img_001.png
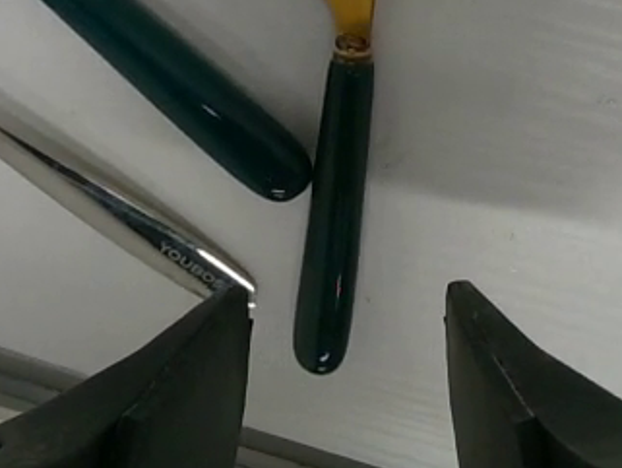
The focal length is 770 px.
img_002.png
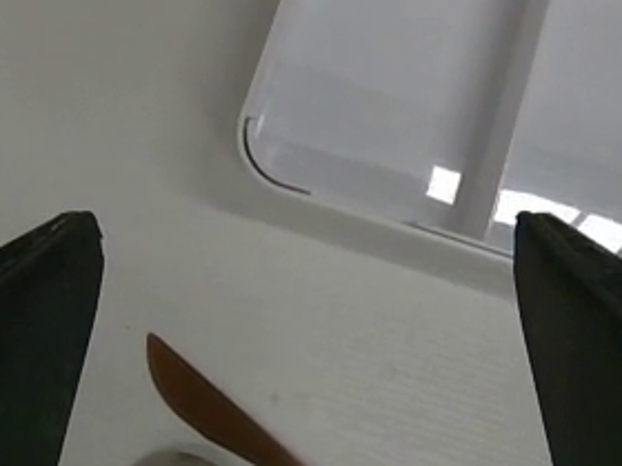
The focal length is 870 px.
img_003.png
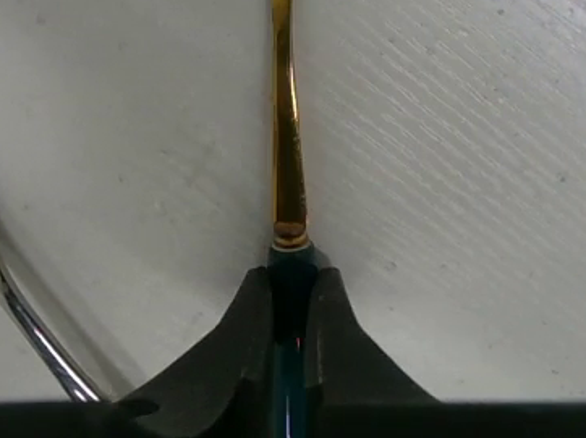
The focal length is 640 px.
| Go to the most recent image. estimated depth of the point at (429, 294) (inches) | 6.0 |
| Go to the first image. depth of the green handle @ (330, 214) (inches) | 6.8 |
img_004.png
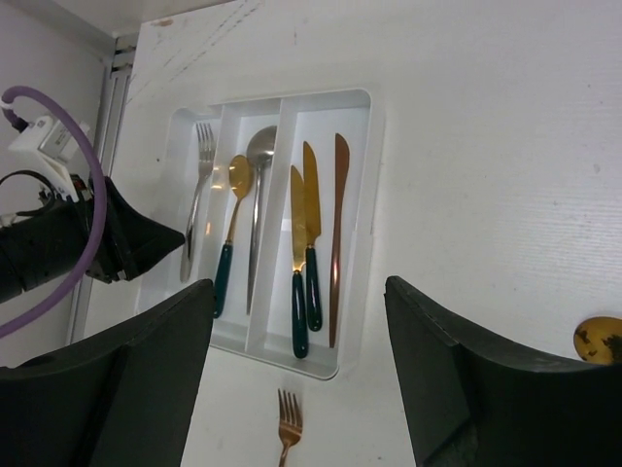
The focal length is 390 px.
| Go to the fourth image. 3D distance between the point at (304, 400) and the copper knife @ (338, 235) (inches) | 6.6 |
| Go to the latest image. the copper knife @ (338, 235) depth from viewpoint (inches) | 14.9 |
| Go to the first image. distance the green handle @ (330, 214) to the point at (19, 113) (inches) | 3.2 |
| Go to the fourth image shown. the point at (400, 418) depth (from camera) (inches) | 13.2 |
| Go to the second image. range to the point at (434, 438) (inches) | 11.9 |
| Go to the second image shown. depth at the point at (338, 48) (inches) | 11.8 |
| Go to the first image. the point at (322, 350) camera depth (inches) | 7.5 |
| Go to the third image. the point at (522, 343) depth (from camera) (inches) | 6.1 |
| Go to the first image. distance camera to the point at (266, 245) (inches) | 7.6 |
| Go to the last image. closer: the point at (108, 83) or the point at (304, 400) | point at (304, 400) |
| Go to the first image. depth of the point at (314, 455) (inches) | 8.9 |
